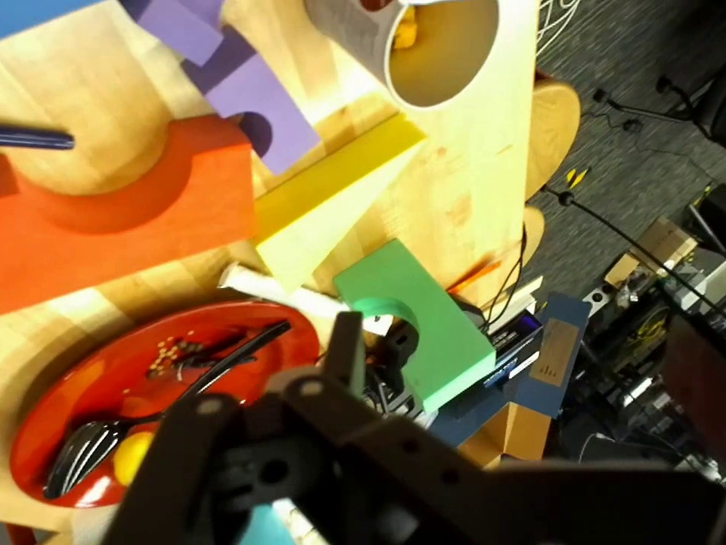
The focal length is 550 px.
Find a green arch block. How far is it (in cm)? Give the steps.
Position in the image: (433, 325)
Endpoints: (367, 255), (466, 389)
Size in pixels = √((466 - 367)² + (389 - 255)²) = 167 px
Physical size ≈ 15.9 cm
Depth = focal length · physical size / size in pixels = 550 · 15.9 / 167 = 52.4 cm
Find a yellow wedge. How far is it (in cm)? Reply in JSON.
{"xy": [339, 201], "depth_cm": 40.6}
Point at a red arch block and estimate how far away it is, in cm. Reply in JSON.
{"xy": [111, 228], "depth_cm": 31.4}
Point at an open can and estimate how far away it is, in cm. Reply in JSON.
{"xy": [445, 57], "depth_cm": 33.7}
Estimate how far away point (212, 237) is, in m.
0.352
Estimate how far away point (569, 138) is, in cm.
127.7
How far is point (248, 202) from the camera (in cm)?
35.0
